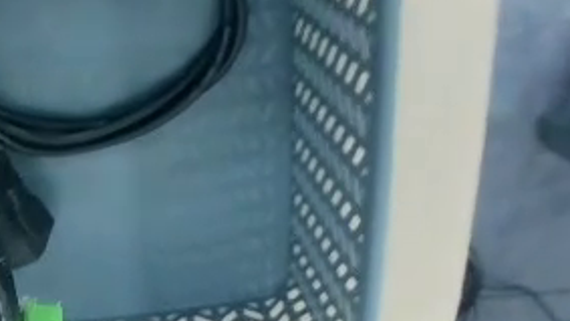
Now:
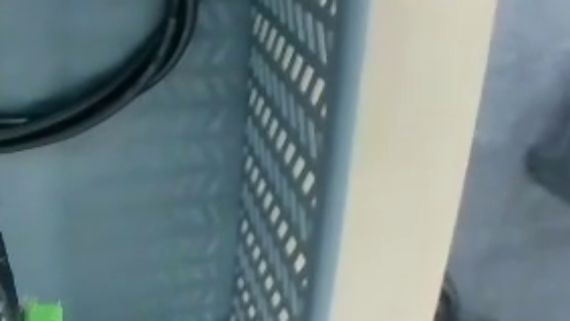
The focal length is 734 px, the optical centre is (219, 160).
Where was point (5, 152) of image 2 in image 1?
[89, 150]
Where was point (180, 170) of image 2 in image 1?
[239, 157]
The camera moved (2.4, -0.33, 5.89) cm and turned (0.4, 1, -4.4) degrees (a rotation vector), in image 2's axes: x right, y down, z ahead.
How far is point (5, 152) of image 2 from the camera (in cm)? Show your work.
Match in image 1: (89, 150)
Lens distortion: too large to triangulate
Depth by eye ≈ 34.0 cm
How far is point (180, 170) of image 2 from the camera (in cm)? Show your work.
Match in image 1: (239, 157)
Lens distortion: small
Corrected for the turn = (239, 157) rotated by (-0.4, -1, 4.4) degrees = (226, 163)
Disparity in x = 226 − 180 = 46 px
Pixels from centre = 226 − 219 = 7 px
Depth = (focal length × move right − pixels from centre × move ahead) ÷ disparity = (734 × 2.4 − 7 × 5.89) ÷ 46 = (1761.6 − 41.23) ÷ 46 = 1720.37 ÷ 46 = 37.4 cm
